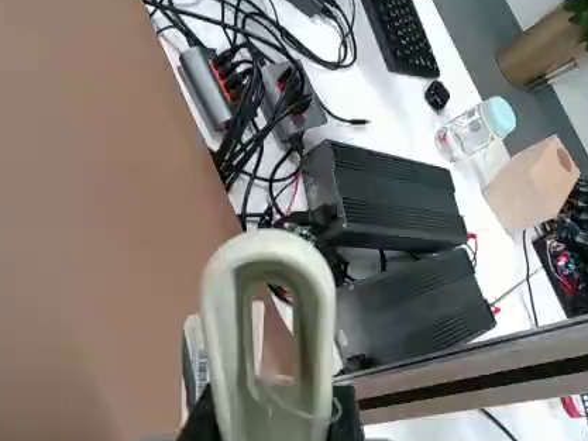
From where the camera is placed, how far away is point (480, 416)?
715 millimetres

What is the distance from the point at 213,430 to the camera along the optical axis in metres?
0.128

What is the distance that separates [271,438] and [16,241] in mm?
369

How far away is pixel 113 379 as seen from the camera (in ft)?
1.480

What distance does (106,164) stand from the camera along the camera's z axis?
52.3 centimetres

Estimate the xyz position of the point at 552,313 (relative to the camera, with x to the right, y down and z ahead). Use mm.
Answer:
(453, 163, 938)

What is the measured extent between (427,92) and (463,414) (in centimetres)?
53.9

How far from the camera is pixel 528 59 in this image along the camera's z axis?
292.2cm

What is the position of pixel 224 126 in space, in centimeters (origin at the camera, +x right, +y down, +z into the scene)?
(-7.7, -10.6, 62.3)

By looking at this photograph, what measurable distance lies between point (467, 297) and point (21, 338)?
52.4cm

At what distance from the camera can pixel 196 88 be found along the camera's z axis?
0.622 meters

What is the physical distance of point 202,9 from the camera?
2.269ft

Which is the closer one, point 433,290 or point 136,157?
point 136,157

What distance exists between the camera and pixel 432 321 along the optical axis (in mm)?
650

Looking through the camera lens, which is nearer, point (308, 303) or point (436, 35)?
point (308, 303)

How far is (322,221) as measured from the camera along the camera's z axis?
642 mm

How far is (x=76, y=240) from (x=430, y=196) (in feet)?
1.512

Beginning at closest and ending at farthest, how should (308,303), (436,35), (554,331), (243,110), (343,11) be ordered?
(308,303), (554,331), (243,110), (343,11), (436,35)

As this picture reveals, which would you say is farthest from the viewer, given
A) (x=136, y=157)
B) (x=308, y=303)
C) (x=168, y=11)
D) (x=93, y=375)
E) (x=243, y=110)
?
(x=168, y=11)

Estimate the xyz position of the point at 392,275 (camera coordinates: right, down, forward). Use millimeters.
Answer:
(116, 65, 637)

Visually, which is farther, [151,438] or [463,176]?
[463,176]

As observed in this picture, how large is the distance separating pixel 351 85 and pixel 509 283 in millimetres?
413

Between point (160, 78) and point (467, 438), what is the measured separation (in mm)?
576
